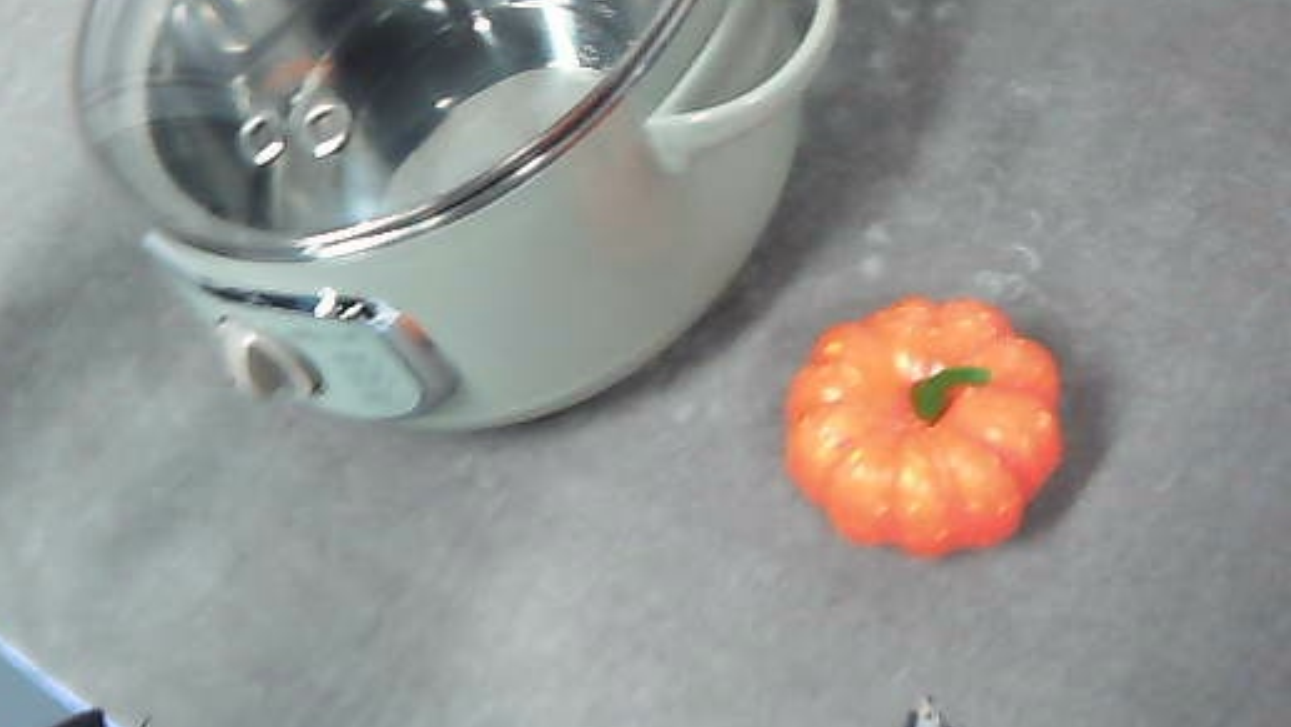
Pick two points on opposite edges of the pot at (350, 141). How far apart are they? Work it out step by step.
Physical size: about 22.9 cm
Edges: (118, 177), (782, 177)
Apparent size = 782 - 118 = 664 px
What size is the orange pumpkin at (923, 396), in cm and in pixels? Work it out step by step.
Physical size: about 7.9 cm
Edges: (923, 298), (923, 553)
Apparent size = 553 - 298 = 255 px
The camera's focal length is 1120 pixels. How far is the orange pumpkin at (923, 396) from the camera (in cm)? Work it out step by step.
Distance = focal length * physical size / apparent size = 1120 * 7.9 / 255 = 34.7 cm
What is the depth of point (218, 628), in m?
0.46
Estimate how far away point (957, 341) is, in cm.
33.9
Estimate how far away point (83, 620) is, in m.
0.49
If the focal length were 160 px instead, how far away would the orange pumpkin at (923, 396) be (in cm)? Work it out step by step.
Distance = focal length * physical size / apparent size = 160 * 7.9 / 255 = 5.0 cm
